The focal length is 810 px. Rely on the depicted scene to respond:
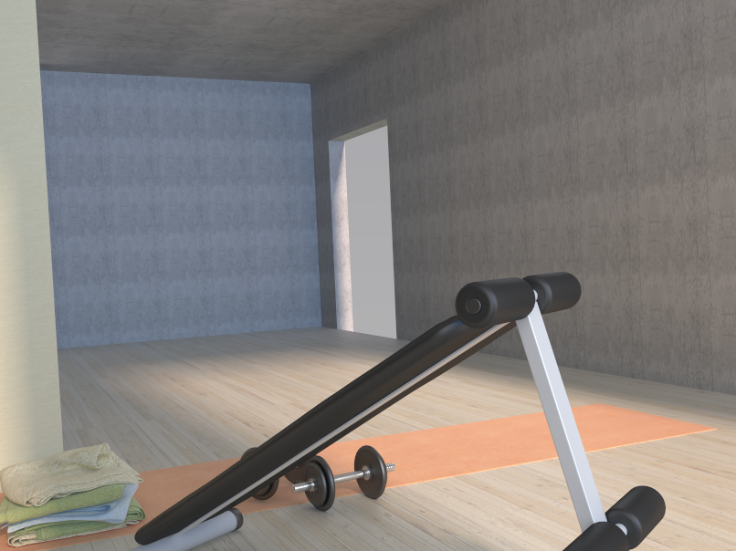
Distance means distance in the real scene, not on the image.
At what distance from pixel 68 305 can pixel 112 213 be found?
103 cm

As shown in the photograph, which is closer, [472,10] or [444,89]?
[472,10]

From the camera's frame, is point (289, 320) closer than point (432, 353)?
No

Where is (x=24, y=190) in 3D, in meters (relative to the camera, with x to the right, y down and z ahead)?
(-1.32, -0.33, 3.11)

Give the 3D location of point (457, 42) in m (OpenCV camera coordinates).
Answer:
(0.70, -1.82, 6.36)

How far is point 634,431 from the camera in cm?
344

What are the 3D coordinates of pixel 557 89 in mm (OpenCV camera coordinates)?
(1231, -1207, 5296)

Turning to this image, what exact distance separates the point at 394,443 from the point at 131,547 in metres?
1.36

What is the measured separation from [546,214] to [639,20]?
1.38 meters

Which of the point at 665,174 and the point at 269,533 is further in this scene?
the point at 665,174

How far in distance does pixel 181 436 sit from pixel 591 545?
269 cm

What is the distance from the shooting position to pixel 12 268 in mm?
3092

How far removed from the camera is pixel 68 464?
8.37 feet

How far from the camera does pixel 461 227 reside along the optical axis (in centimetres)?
645

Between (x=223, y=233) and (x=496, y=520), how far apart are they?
22.3ft

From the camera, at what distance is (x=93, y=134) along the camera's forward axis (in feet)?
27.0

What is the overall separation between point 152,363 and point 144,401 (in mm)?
1855

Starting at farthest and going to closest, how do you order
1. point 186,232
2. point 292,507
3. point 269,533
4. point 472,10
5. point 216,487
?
point 186,232
point 472,10
point 292,507
point 269,533
point 216,487

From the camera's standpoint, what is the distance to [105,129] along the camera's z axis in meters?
8.28

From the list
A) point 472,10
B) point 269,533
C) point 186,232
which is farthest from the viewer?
point 186,232

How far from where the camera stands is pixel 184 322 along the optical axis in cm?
862

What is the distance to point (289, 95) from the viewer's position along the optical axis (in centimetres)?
911

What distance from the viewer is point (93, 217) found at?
8230 millimetres
